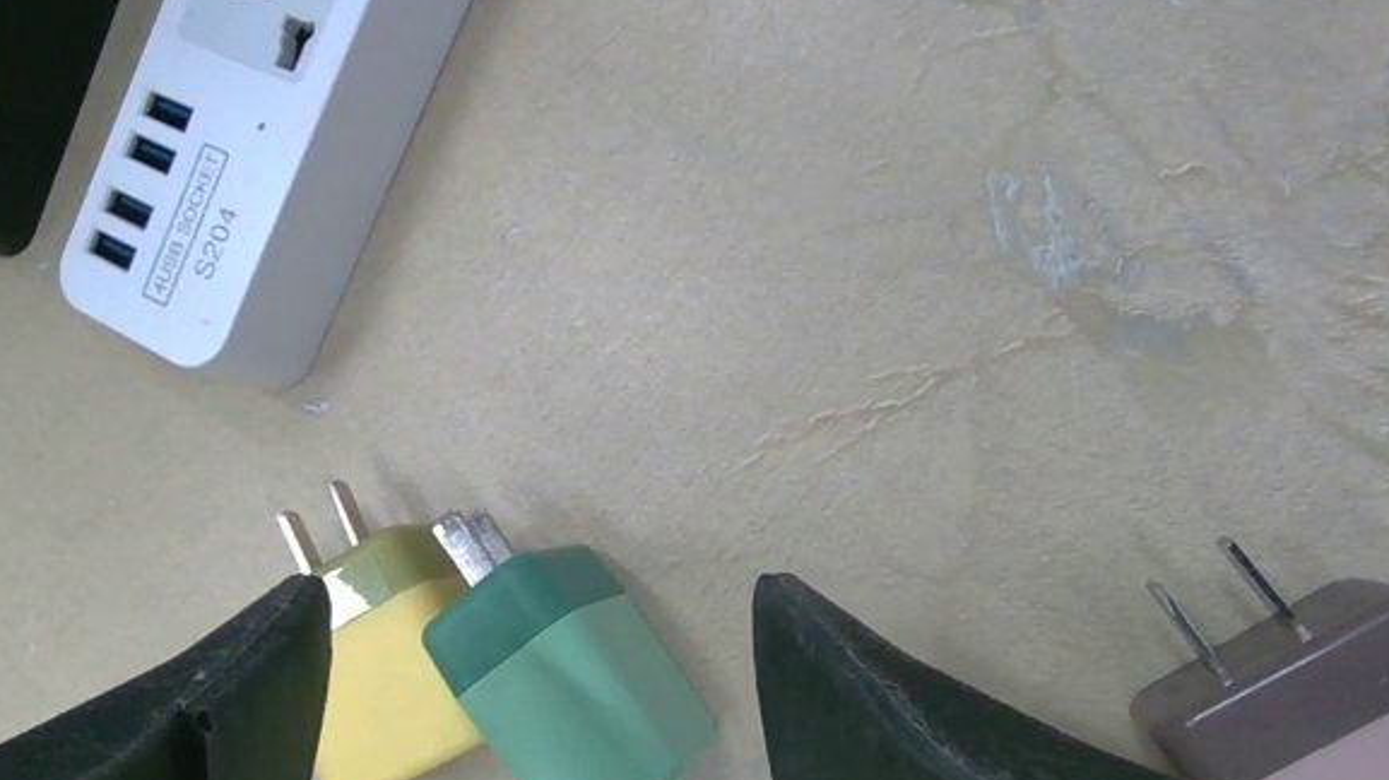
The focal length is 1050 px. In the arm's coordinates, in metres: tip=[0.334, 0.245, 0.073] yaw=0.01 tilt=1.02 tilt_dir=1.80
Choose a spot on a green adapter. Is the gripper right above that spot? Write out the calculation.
Green adapter: pixel (564, 675)
Spot straight below the gripper: (642, 588)
Error right in the image ≈ -0.009 m
Error up in the image ≈ -0.014 m
Image right, in the arm's axes = (cos(yaw), sin(yaw)) = (cos(0.01), sin(0.01)) = (1.000, 0.010)
Image up, in the arm's axes = (-sin(yaw), cos(yaw)) = (-0.010, 1.000)
Move = error right × image right + error up × image up = -0.009 × (1.000, 0.010) + (-0.014) × (-0.010, 1.000) = (-0.009, -0.014) m
New position = tip + move = (0.334, 0.245) + (-0.009, -0.014) = (0.325, 0.231) m
Distance to move = √((-0.009)² + (-0.014)²) = 0.017 m
Lined up (within 0.02 m)? 0.017 < 0.02, so yes
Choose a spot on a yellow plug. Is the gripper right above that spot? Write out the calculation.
Yellow plug: pixel (393, 733)
Spot straight below the gripper: (642, 588)
Error right in the image ≈ -0.044 m
Error up in the image ≈ -0.027 m
Image right, in the arm's axes = (cos(yaw), sin(yaw)) = (cos(0.01), sin(0.01)) = (1.000, 0.010)
Image up, in the arm's axes = (-sin(yaw), cos(yaw)) = (-0.010, 1.000)
Move = error right × image right + error up × image up = -0.044 × (1.000, 0.010) + (-0.027) × (-0.010, 1.000) = (-0.044, -0.027) m
New position = tip + move = (0.334, 0.245) + (-0.044, -0.027) = (0.290, 0.218) m
Distance to move = √((-0.044)² + (-0.027)²) = 0.052 m
Lined up (within 0.02 m)? 0.052 ≥ 0.02, so no
